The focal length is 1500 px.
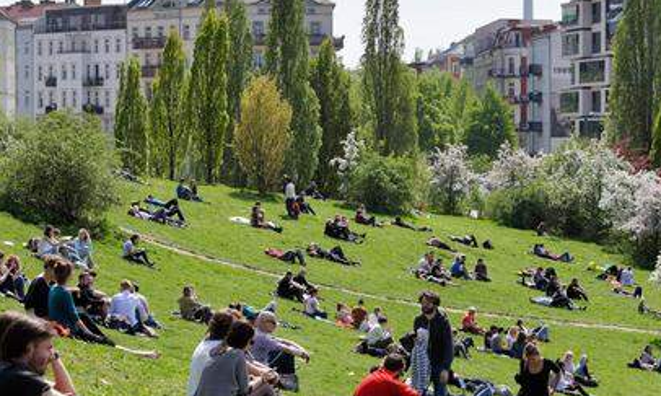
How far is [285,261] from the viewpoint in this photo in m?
51.6

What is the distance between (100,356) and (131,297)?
7909 millimetres

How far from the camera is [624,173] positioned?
2920 inches

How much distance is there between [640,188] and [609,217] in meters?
3.61

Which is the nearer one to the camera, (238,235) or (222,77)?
(238,235)

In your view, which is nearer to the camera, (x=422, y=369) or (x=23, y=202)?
(x=422, y=369)

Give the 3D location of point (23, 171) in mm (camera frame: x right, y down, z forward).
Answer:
(-9328, -788, 46100)

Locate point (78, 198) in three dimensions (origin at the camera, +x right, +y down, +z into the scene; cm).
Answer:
(-767, 0, 4618)

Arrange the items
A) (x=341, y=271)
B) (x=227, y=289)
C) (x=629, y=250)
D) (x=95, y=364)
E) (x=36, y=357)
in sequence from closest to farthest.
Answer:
(x=36, y=357)
(x=95, y=364)
(x=227, y=289)
(x=341, y=271)
(x=629, y=250)

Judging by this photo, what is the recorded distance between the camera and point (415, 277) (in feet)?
175

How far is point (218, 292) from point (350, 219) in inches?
961

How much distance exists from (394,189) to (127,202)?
20.6 m

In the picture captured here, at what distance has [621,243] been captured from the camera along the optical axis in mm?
69756

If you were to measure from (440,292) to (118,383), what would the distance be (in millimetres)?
32879

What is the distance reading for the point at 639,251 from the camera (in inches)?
2654

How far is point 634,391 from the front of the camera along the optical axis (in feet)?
121

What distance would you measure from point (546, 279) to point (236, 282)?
1443 centimetres

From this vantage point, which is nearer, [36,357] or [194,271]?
[36,357]

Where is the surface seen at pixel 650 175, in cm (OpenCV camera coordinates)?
(1528, -109, 7126)

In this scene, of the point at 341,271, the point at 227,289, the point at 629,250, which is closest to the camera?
the point at 227,289

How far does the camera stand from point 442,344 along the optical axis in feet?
70.9

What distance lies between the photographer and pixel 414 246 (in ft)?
199

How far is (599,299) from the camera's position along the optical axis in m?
54.7
